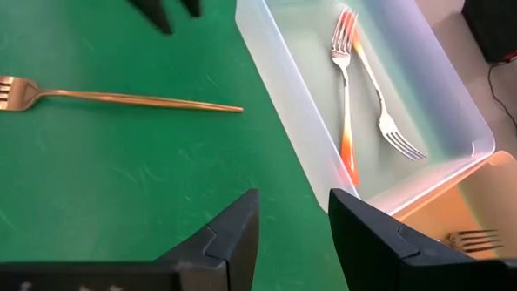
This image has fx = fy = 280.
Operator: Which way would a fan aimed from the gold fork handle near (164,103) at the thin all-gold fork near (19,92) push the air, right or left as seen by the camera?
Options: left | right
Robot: left
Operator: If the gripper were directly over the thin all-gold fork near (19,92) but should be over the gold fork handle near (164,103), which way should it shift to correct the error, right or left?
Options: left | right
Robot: right
